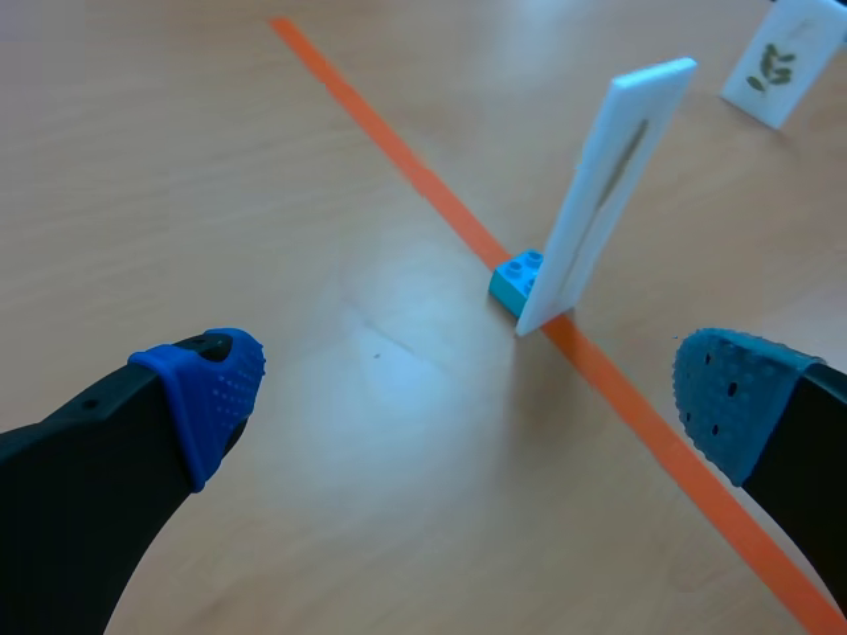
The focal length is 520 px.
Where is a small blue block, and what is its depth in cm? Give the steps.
Position in the image: (516, 281)
Edges: (503, 305), (524, 251)
Span in pixels = sqrt((524 - 503)**2 + (305 - 251)**2) = 58 px
True span ~ 3.5 cm
Depth = focal length * true span / span in pixels = 520 * 3.5 / 58 = 31.4 cm
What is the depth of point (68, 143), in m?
0.334
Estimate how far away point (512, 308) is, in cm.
29.6
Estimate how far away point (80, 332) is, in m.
0.259
